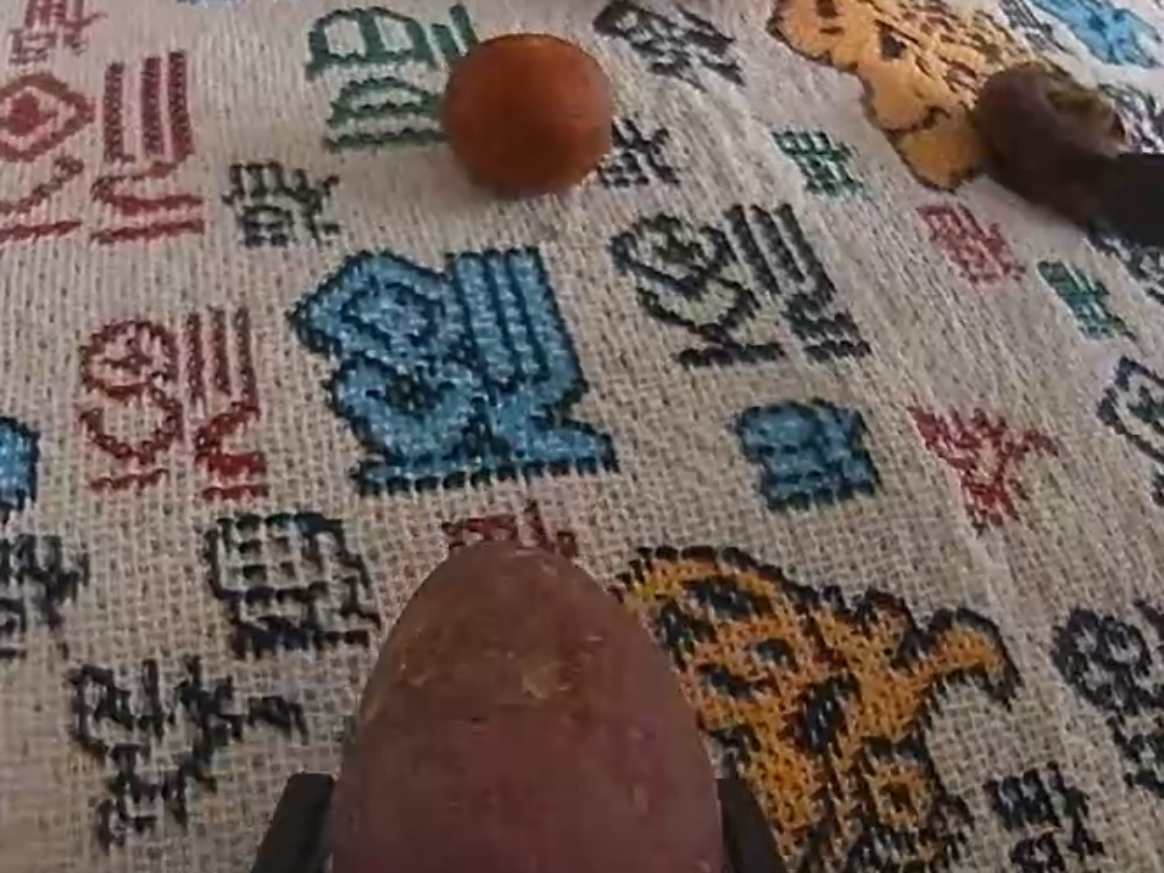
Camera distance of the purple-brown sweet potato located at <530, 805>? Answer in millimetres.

About 92 mm

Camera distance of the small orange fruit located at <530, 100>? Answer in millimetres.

About 179 mm

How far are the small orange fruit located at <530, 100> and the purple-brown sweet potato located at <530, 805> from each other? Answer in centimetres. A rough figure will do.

About 13 cm

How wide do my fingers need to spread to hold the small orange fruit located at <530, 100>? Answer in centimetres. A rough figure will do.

About 3 cm

